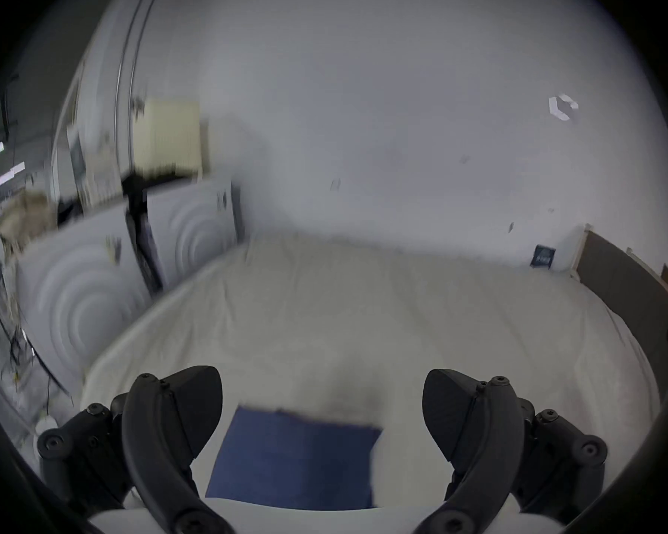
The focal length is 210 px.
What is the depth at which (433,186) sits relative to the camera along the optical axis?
0.935 m

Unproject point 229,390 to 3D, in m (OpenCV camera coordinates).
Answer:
(-0.205, 0.247, 0.341)

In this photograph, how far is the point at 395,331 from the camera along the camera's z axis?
50.3cm

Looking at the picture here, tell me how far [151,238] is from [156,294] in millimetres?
284

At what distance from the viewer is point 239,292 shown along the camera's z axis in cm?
62.8

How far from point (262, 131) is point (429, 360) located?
132.3 centimetres

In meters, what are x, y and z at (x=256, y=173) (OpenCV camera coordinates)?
(-0.471, -0.575, 1.164)

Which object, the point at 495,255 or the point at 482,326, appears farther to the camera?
the point at 495,255

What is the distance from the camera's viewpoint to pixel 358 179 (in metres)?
1.033

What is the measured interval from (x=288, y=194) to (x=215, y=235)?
0.481 metres

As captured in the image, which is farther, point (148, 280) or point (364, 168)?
point (364, 168)

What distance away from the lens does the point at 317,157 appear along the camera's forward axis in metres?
1.032

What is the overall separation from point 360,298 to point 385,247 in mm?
471

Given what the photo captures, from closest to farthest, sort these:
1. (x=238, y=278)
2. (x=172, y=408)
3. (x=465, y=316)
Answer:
1. (x=172, y=408)
2. (x=465, y=316)
3. (x=238, y=278)

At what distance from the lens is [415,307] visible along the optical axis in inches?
23.03

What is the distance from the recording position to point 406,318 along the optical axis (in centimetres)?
54.3

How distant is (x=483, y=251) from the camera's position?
0.992 metres

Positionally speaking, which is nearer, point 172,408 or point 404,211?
point 172,408

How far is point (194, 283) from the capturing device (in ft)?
2.137

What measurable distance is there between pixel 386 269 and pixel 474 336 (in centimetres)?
39.6

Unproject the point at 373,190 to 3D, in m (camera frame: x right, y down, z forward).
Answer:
(0.204, -0.392, 1.038)

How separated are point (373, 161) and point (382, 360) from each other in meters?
0.913

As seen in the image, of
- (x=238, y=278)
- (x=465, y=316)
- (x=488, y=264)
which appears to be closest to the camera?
(x=465, y=316)
